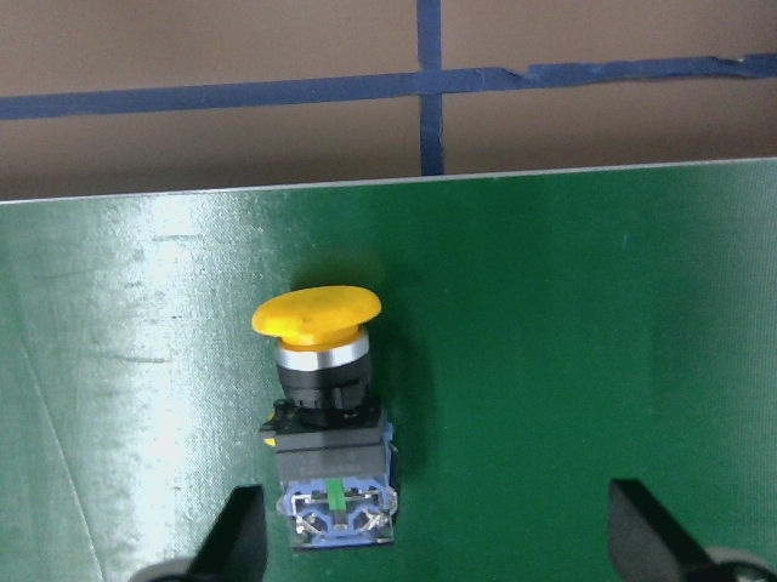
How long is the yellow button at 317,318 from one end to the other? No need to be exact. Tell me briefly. I make the yellow button at 317,318 about 37mm.
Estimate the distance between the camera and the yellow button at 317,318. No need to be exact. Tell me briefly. Its depth is about 170mm.
